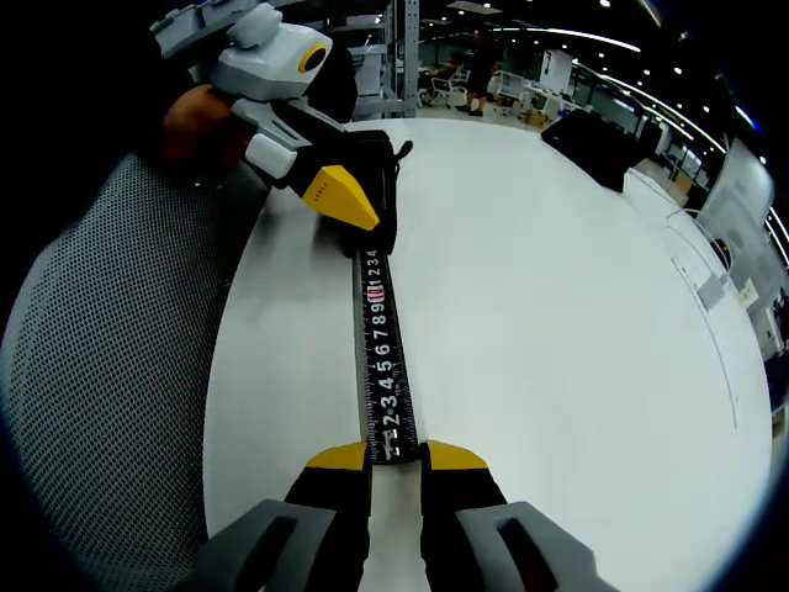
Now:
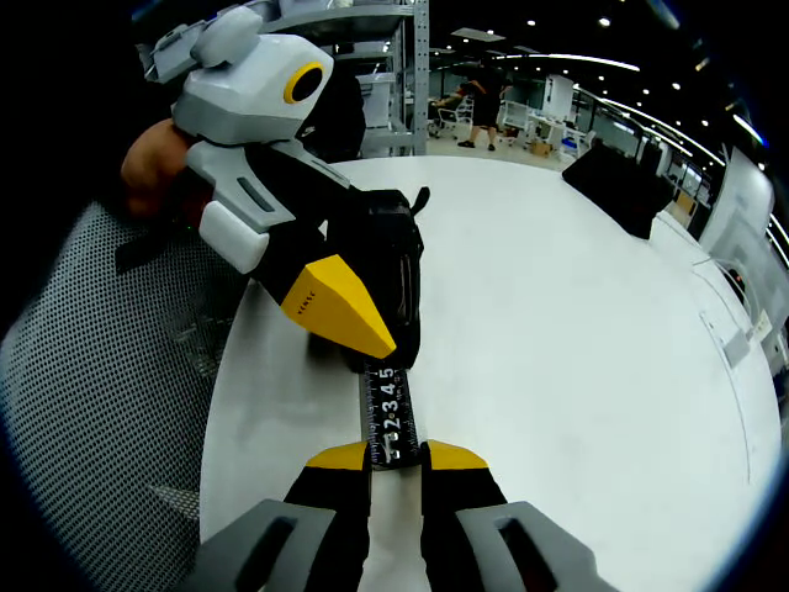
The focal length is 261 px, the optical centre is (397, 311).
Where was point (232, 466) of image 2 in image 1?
[245, 340]
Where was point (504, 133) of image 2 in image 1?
[499, 103]
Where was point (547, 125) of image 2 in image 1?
[544, 96]
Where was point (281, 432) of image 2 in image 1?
[290, 306]
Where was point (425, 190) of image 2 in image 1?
[409, 143]
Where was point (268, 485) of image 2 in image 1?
[275, 348]
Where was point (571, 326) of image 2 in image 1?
[530, 238]
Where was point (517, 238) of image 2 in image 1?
[487, 178]
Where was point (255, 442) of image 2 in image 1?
[267, 316]
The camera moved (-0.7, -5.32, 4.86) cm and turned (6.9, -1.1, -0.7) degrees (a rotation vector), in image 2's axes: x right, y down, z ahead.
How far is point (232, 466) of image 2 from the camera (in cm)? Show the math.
Same point in image 1: (245, 340)
Lens distortion: too large to triangulate
Depth ≈ 11.1 cm
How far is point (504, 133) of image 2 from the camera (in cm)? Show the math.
Same point in image 1: (499, 103)
Lens distortion: too large to triangulate
Depth ≈ 321.7 cm
